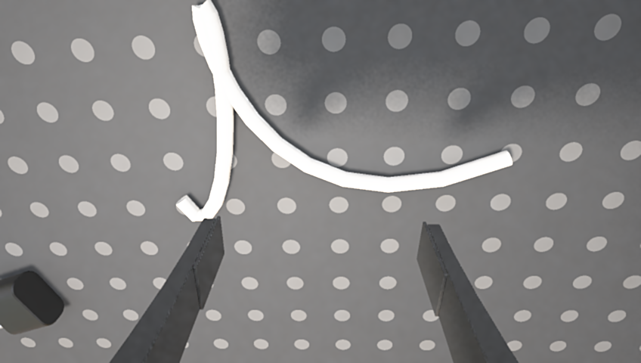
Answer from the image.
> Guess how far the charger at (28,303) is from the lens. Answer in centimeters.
20.0 centimeters
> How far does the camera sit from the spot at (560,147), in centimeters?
16.1 centimeters
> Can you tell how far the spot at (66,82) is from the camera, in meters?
0.157 meters
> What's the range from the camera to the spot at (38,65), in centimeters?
15.4 centimeters
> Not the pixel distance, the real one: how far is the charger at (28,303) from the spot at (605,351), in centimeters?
31.7 centimeters
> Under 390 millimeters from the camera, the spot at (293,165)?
yes
